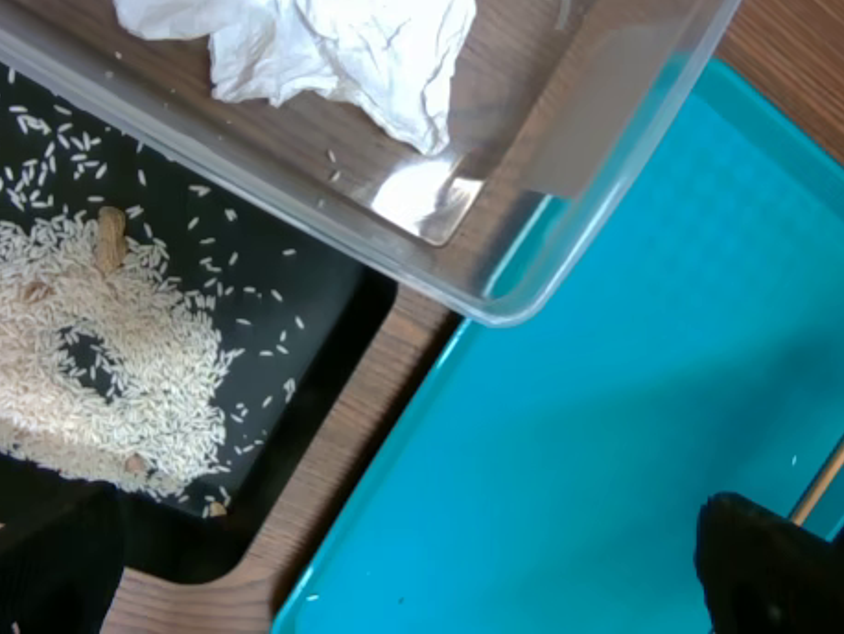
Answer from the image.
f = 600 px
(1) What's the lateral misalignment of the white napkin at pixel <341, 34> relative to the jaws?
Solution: I need to move sideways to line up with the white napkin at pixel <341, 34>, and the move is 1.2 inches to the left.
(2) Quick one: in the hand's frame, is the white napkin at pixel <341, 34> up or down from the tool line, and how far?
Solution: In gripper coordinates, the vertical correction needed to align with the white napkin at pixel <341, 34> is 2.5 inches up.
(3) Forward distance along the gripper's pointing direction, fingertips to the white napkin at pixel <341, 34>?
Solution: For the fingertips to be even with the white napkin at pixel <341, 34>, the arm must advance 8.5 inches.
